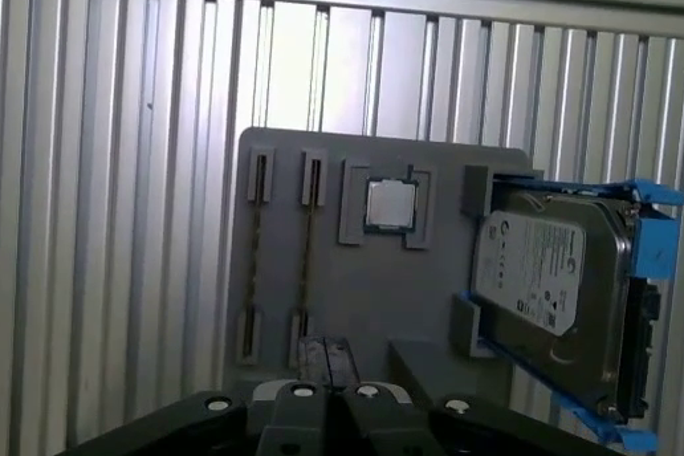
[request] Is the small square silver processor too wide for gripper fingers that max out at 0.07 m? (yes/no)
[reply] no
[request] right or left: where does the small square silver processor have to go to get to the hard drive?
[reply] right
[request] is the hard drive down or up from the small square silver processor in the photo? one word answer
[reply] down
